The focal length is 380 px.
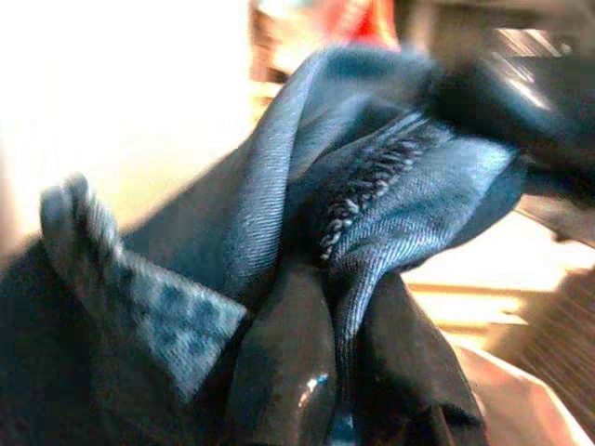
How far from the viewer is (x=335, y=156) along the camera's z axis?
9.3cm

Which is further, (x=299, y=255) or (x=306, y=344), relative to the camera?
(x=299, y=255)

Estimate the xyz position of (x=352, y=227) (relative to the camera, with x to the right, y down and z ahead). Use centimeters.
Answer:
(1.0, 0.1, 7.4)

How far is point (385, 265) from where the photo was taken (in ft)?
0.223

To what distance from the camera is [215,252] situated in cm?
8.4

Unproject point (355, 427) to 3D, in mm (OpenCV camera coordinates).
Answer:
(9, 34, 62)

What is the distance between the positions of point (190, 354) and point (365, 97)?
8.3 centimetres

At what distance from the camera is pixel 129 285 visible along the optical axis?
0.221 ft

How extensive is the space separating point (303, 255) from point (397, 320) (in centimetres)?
2.6

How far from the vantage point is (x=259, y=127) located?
9.8 cm

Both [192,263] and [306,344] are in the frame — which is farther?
[192,263]

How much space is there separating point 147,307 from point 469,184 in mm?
67

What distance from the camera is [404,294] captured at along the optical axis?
6.5 centimetres

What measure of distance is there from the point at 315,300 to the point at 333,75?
72 mm

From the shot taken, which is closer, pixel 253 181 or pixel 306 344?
pixel 306 344

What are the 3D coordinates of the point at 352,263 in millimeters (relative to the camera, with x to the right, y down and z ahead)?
(10, 8, 70)

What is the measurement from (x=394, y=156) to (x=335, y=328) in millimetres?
40

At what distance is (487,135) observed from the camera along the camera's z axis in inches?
3.74

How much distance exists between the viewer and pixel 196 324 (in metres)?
0.065

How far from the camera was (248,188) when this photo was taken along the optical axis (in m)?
0.084

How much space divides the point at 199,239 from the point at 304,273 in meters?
0.033
